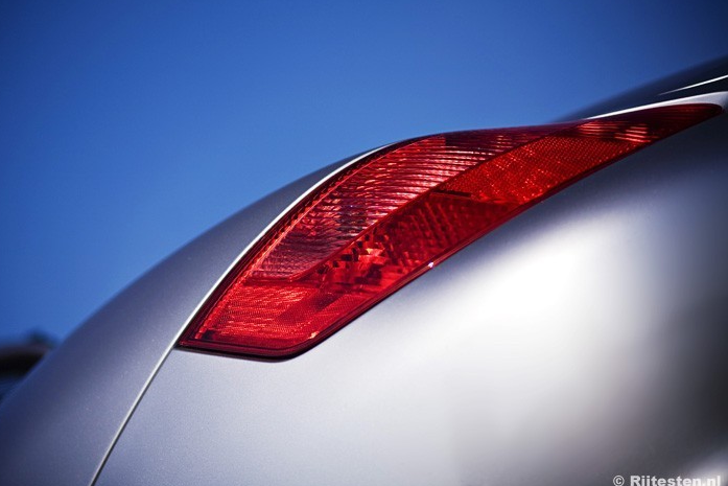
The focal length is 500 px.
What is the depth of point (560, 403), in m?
0.356
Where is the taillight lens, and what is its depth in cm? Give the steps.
Pixel: (405, 225)
Endpoints: (180, 342), (719, 108)
Size in pixels = √((719 - 180)² + (342 - 108)²) = 588 px
True size ≈ 48.0 cm
Depth = focal length · true size / size in pixels = 500 · 48.0 / 588 = 40.8 cm
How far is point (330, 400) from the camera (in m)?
0.371
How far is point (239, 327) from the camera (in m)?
0.418
